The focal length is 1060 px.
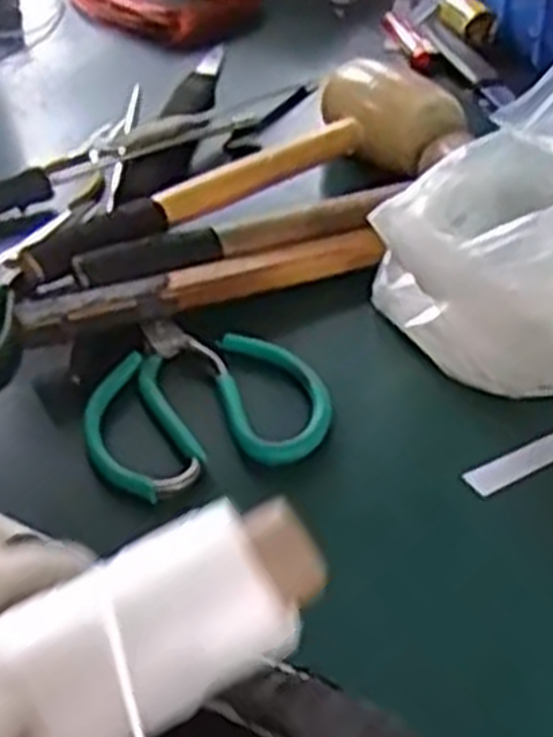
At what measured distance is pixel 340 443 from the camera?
0.518m

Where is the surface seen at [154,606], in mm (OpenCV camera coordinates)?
(-36, 71, 312)

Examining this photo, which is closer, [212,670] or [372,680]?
[212,670]

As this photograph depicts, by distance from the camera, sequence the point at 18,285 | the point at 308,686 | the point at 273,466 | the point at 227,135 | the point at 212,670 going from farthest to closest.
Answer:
the point at 227,135 > the point at 18,285 > the point at 273,466 > the point at 308,686 > the point at 212,670

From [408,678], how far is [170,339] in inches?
9.12

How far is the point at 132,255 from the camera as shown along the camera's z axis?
601 millimetres

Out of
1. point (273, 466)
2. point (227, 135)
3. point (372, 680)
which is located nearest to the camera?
point (372, 680)

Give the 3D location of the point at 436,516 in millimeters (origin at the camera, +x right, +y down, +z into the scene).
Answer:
(73, 68, 491)

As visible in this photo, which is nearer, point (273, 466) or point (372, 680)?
point (372, 680)

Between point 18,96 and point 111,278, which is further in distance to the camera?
point 18,96

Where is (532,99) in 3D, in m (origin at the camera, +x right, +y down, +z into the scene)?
(0.115, -0.121, 0.510)

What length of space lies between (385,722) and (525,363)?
0.236 meters

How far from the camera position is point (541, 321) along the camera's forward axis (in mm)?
555

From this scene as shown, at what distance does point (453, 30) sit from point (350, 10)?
97 mm

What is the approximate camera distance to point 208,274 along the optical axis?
60.0 cm

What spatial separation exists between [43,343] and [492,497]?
9.60 inches

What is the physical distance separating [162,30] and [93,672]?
2.309ft

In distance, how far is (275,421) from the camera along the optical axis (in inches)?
20.35

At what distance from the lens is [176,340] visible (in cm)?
58.1

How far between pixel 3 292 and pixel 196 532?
332 mm

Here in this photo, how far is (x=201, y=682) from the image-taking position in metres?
0.319

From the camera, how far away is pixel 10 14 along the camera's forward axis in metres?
0.942

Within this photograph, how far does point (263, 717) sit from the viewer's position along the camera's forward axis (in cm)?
37.3
